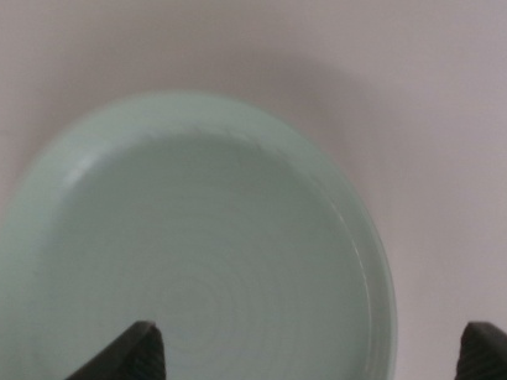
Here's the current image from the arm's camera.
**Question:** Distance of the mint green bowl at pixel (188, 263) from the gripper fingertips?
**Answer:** 0.144 metres

